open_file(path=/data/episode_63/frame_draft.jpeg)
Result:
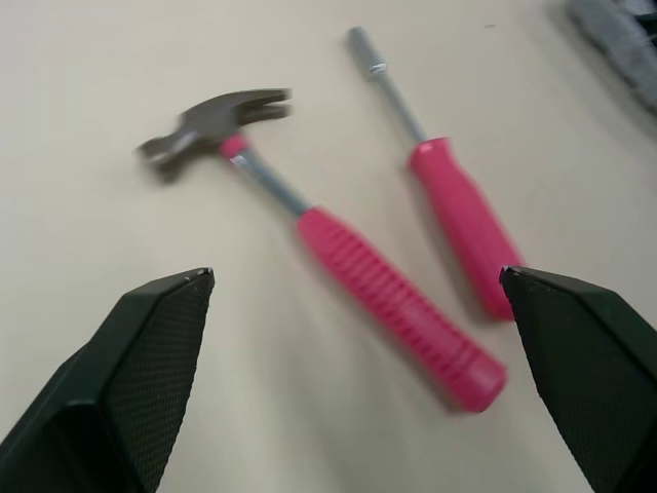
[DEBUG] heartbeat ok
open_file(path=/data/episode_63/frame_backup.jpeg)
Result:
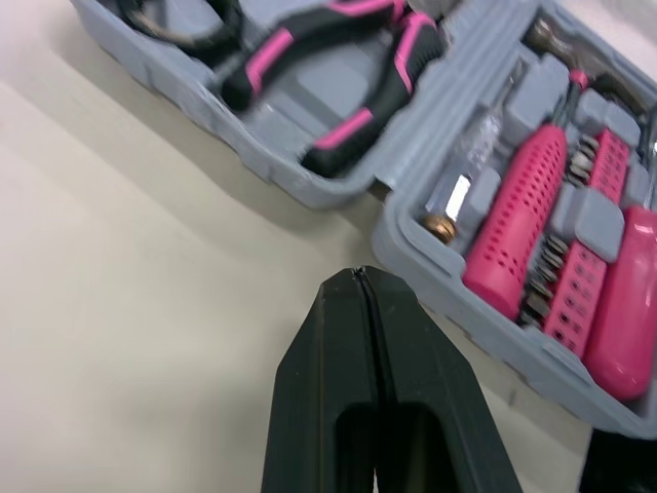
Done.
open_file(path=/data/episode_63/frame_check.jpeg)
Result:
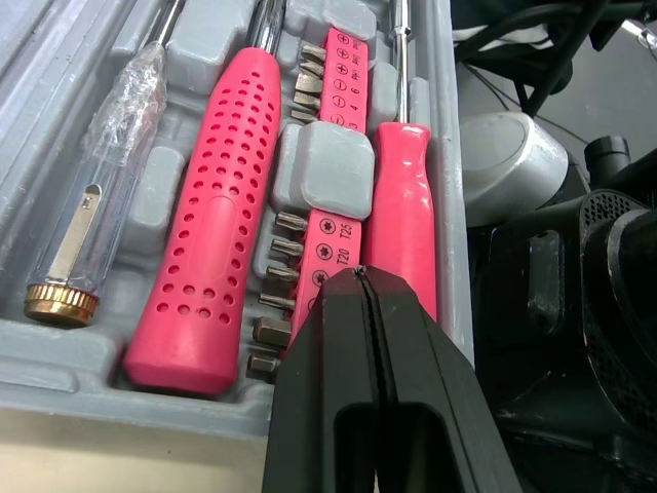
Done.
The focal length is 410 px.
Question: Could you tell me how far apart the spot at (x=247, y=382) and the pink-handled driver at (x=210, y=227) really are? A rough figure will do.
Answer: 4 cm

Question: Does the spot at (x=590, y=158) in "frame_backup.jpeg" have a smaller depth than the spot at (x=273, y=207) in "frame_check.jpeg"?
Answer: nope

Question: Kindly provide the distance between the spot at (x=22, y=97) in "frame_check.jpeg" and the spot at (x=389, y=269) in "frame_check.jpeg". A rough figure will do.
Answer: 10 cm

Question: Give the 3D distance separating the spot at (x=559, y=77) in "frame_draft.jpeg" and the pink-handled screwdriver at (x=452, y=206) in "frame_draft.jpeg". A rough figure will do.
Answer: 11 cm

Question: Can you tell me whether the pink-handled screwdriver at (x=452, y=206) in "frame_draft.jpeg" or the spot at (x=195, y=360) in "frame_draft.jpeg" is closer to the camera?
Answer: the spot at (x=195, y=360) in "frame_draft.jpeg"

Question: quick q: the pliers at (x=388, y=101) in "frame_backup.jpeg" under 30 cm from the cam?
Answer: yep

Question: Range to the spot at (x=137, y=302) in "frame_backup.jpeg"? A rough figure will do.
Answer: 11 cm

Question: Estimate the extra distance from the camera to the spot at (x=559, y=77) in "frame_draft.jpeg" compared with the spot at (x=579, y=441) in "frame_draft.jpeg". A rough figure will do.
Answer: 15 cm

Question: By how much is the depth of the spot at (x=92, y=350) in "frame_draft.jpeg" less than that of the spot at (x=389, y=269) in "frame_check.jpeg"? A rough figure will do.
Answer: 4 cm

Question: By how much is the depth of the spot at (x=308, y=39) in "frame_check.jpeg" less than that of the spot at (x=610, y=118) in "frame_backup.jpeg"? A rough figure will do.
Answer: 4 cm

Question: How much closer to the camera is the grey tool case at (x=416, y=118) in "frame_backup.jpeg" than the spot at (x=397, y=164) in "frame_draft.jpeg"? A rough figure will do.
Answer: 5 cm

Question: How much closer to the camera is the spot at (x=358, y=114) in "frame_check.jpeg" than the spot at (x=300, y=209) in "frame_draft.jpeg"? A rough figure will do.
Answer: 5 cm

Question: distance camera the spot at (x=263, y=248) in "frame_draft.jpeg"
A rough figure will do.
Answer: 18 cm

